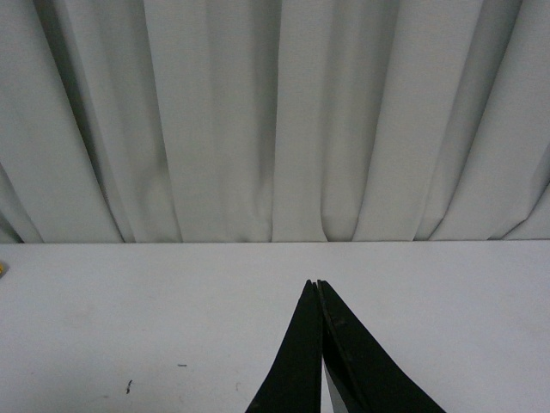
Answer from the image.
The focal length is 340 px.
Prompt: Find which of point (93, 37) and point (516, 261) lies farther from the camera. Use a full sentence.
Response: When point (93, 37) and point (516, 261) are compared by camera distance, the farther is point (516, 261).

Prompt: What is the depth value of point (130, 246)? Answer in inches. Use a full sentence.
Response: Looking through the camera, point (130, 246) is about 21.1 inches away.

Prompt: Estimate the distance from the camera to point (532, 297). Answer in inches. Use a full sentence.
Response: The image puts point (532, 297) at a depth of 17.5 inches.

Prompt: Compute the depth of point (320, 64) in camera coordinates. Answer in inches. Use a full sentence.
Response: Point (320, 64) lies at roughly 14.1 inches from the camera.

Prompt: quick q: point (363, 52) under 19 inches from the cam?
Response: yes

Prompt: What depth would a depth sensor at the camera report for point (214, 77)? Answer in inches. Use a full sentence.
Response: In camera coordinates, point (214, 77) has a depth of 14.7 inches.

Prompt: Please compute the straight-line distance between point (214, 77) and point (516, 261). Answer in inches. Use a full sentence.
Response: The segment joining point (214, 77) and point (516, 261) has a length of 19.6 inches.

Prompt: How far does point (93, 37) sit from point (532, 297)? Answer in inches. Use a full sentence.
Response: Taking depth into account, point (532, 297) and point (93, 37) are 24.0 inches apart.

